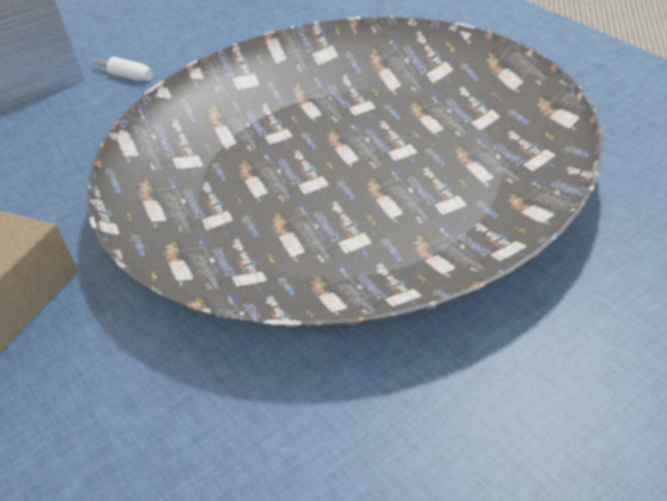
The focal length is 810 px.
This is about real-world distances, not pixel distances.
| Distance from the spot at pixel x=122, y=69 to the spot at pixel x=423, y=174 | 226 millimeters |
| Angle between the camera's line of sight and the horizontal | 42° |
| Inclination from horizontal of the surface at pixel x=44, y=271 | 90° |
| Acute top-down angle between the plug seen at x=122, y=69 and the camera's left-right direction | 33° |
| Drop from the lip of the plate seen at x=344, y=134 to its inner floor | 24 millimeters |
